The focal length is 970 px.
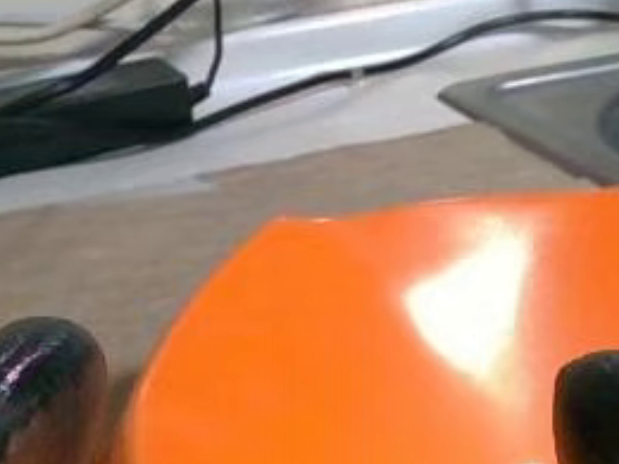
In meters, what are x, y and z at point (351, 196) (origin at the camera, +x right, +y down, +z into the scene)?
(0.018, -0.016, 0.438)

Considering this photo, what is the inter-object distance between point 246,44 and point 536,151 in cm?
19.7

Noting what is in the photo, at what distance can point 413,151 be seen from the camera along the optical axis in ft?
1.587

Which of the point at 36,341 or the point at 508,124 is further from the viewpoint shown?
the point at 508,124

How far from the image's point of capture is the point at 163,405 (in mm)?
158

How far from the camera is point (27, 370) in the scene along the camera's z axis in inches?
3.46

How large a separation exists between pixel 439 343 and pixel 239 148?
11.57 inches

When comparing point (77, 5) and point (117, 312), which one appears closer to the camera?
point (117, 312)

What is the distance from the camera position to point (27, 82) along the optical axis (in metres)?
0.534

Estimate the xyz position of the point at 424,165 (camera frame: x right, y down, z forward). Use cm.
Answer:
(5.4, -3.1, 46.4)

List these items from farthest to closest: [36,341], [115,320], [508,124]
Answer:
[508,124] → [115,320] → [36,341]

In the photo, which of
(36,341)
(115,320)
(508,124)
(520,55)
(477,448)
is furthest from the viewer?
(520,55)

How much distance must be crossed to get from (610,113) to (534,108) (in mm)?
45

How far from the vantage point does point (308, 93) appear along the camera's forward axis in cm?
57.5

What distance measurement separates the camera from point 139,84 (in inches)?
20.65

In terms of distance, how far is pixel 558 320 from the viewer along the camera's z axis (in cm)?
23.9

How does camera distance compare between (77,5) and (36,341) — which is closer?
(36,341)

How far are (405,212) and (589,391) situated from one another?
0.142 metres

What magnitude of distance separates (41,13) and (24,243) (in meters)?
0.179

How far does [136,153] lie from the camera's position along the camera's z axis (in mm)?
519

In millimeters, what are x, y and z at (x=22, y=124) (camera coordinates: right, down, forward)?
(-149, -55, 496)

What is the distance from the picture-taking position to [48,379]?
0.088m

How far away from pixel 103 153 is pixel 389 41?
7.82 inches
